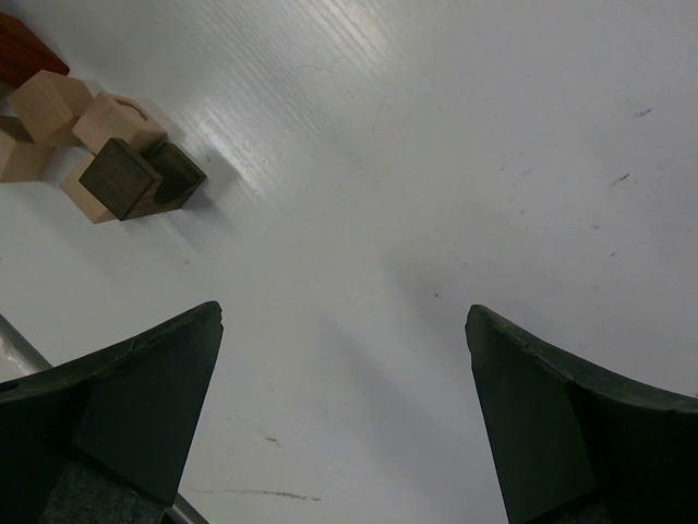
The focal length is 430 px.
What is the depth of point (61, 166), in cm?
27.4
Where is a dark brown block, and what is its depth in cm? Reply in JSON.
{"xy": [134, 186], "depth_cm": 21.0}
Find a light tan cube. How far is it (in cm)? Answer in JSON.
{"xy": [49, 103], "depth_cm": 23.5}
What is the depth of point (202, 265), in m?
0.28
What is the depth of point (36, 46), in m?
0.25
